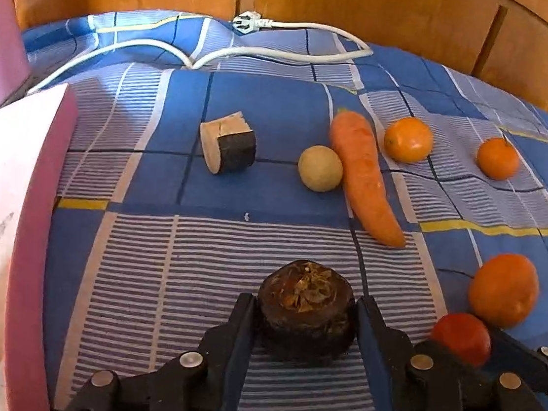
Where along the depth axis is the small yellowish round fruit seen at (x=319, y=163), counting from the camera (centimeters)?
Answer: 16.7 cm
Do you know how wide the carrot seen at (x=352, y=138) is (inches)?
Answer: 0.9 in
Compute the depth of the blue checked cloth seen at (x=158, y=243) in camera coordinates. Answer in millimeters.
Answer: 134 mm
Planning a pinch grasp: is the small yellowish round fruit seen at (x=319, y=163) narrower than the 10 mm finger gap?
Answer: nope
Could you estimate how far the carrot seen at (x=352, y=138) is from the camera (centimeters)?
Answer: 18.1 cm
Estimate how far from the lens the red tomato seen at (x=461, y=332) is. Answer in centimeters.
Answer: 11.2 cm
